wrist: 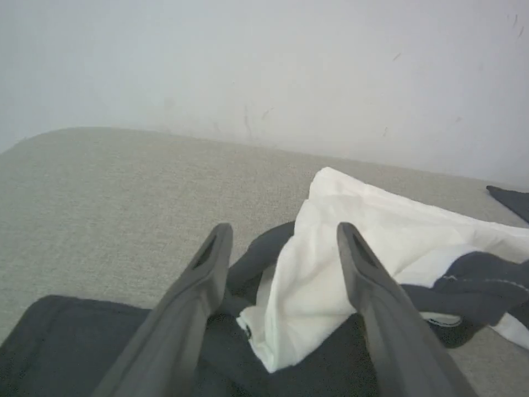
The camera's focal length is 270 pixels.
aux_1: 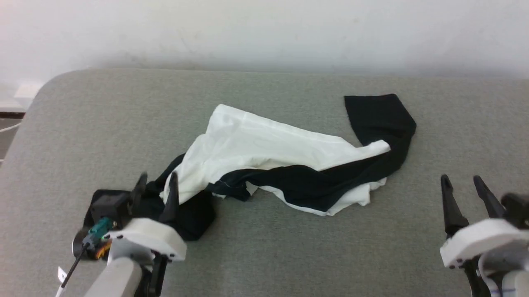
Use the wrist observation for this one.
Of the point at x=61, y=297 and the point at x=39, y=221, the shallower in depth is the point at x=61, y=297.
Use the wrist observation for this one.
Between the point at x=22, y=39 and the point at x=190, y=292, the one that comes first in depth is the point at x=190, y=292.
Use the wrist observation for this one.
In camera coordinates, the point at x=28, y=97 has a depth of 55 centimeters.
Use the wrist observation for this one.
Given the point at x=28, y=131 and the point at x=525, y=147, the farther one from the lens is the point at x=28, y=131.
